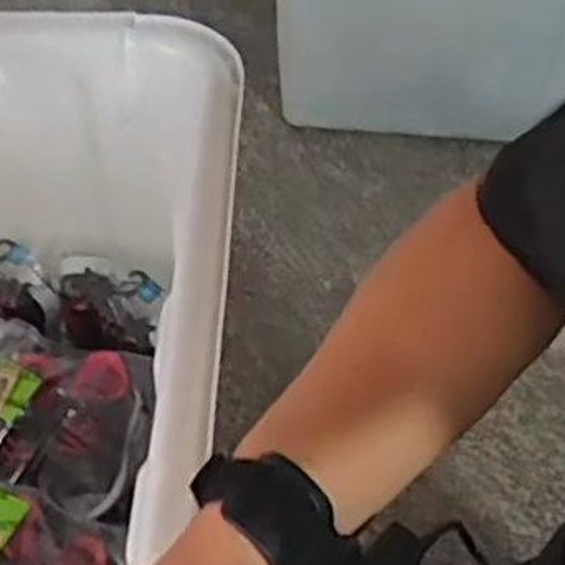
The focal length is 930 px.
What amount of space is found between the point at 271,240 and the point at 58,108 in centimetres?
75.4

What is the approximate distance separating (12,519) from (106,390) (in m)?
0.173

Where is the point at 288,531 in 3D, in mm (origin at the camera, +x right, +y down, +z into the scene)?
(2, 98, 370)

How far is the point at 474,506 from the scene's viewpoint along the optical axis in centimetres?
133.4

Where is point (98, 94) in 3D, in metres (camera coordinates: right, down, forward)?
(-0.188, -0.191, 0.931)

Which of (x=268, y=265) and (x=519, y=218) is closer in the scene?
(x=519, y=218)

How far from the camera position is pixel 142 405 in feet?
3.124

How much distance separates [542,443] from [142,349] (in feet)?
2.217

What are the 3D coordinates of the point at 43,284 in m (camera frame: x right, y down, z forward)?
(-0.267, 0.003, 1.028)

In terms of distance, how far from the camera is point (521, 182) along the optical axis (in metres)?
0.413

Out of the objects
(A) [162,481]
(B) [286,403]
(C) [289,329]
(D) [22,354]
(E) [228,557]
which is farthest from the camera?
(C) [289,329]

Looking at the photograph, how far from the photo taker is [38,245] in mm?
1042

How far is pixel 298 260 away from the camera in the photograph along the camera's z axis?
1.624 m

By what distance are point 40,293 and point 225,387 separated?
1.523ft

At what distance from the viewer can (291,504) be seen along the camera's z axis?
1.216ft

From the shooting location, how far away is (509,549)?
1.290 metres

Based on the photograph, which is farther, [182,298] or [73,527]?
[73,527]

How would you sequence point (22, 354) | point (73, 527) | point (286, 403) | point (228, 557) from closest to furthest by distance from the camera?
1. point (228, 557)
2. point (286, 403)
3. point (73, 527)
4. point (22, 354)

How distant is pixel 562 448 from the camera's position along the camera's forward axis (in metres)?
1.399

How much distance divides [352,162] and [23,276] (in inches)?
36.44

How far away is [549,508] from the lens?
1334mm

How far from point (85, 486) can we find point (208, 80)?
1.332 ft
